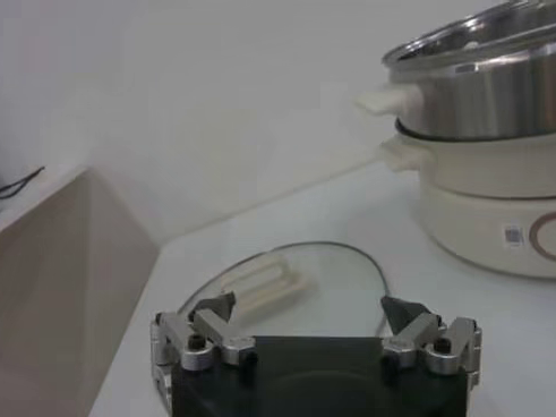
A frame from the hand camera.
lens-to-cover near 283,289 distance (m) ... 0.41
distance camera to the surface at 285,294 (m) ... 0.41
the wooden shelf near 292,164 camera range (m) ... No wooden shelf in view.
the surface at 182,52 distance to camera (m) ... 0.63
